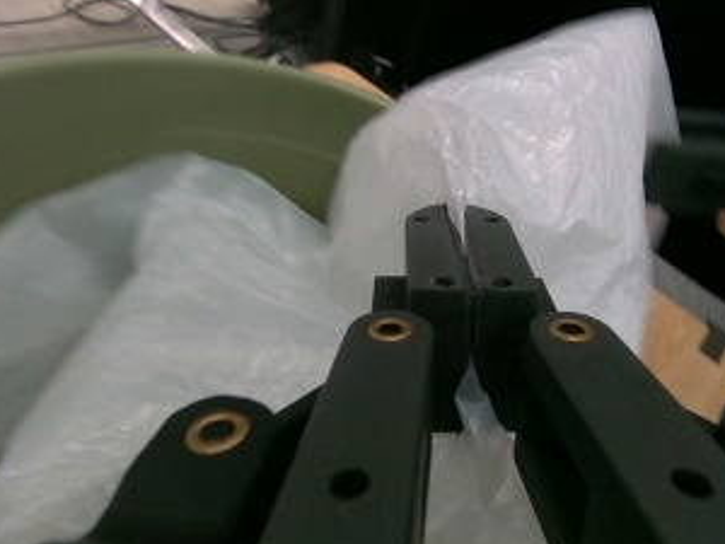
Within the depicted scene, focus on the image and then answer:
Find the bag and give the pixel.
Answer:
(537, 131)

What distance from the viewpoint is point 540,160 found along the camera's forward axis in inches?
5.63

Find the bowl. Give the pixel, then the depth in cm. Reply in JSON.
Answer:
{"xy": [90, 110], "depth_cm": 19.5}

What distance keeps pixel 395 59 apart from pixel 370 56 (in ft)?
0.325

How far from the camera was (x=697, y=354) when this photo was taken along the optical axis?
1.408 feet

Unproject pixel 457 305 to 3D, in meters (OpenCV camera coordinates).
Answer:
(0.016, 0.006, 0.086)

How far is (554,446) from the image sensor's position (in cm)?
7.0

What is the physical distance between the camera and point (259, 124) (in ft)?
0.738

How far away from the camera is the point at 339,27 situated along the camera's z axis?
1.540 meters

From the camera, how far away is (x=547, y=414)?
72mm

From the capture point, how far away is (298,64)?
69.98 inches

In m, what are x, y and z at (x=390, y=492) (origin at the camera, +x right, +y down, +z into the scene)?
(0.003, 0.021, 0.051)

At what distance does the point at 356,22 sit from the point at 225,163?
4.925 feet

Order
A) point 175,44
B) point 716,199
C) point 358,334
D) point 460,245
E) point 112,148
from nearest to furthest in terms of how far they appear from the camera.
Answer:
point 358,334
point 460,245
point 716,199
point 112,148
point 175,44

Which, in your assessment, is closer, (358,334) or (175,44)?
(358,334)

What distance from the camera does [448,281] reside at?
0.090 meters

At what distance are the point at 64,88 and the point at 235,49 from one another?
1.827m

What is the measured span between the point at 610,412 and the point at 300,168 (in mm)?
197

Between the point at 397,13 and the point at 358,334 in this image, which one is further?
the point at 397,13
